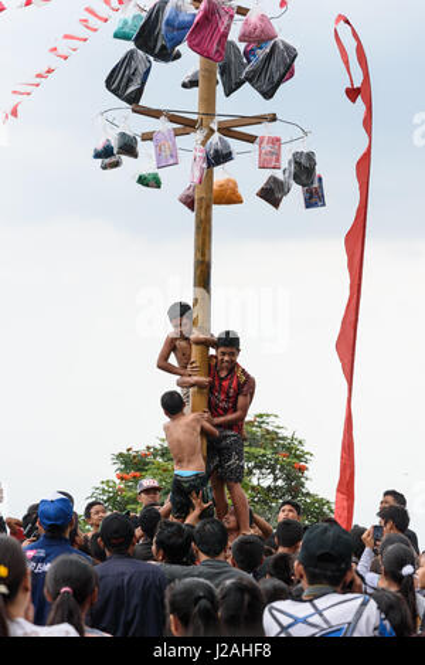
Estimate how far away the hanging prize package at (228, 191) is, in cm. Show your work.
Endpoints: (212, 197), (243, 198)
Actual size ≈ 29.9 cm
Size in pixels = √((243 - 212)² + (198 - 197)²) = 31 px
Focal length ≈ 1020 px
Distance from the camera = focal length · actual size / size in pixels = 1020 · 29.9 / 31 = 983.8 cm
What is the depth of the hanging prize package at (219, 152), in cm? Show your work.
Endpoints: (216, 133), (216, 167)
Actual size ≈ 30.1 cm
Size in pixels = 167 - 133 = 34 px
Distance from the camera = focal length · actual size / size in pixels = 1020 · 30.1 / 34 = 903.0 cm
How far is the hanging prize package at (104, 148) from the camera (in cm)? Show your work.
Endpoints: (92, 154), (115, 154)
Actual size ≈ 22.4 cm
Size in pixels = 115 - 92 = 23 px
Distance from the camera = focal length · actual size / size in pixels = 1020 · 22.4 / 23 = 993.4 cm
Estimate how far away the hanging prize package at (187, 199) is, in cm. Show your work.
Endpoints: (191, 183), (190, 211)
Actual size ≈ 28.2 cm
Size in pixels = √((191 - 190)² + (211 - 183)²) = 28 px
Distance from the camera = focal length · actual size / size in pixels = 1020 · 28.2 / 28 = 1027.3 cm
